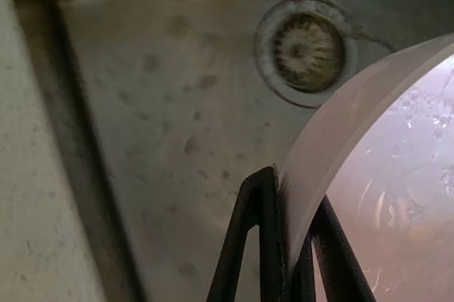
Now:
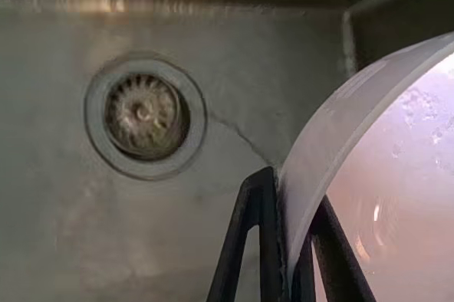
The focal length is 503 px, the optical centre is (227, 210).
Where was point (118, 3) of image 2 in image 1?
out of view
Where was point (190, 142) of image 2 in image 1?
[348, 71]
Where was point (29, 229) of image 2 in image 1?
[226, 163]
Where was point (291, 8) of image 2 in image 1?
out of view
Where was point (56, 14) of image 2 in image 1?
out of view
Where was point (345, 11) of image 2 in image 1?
out of view
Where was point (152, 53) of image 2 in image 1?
out of view
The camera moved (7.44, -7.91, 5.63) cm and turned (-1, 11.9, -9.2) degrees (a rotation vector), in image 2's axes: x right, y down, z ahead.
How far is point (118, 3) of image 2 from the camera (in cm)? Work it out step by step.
In image 1: out of view, so can't triangulate
Depth ~ 45.0 cm
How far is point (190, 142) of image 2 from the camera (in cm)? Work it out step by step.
In image 1: (348, 71)
Lens distortion: small
Without the rotation = (348, 71) rotated by (1, -11.9, 9.2) degrees = (263, 78)
Shift in x = 263 - 190 = 73 px
Pixels from centre = 263 - 227 = 36 px
Depth = (focal length * move right - pixels from centre * move ahead) / shift = (503 * 7.44 - 36 * 5.63) / 73 = (3742.32 - 202.68) / 73 = 3539.64 / 73 = 48.5 cm
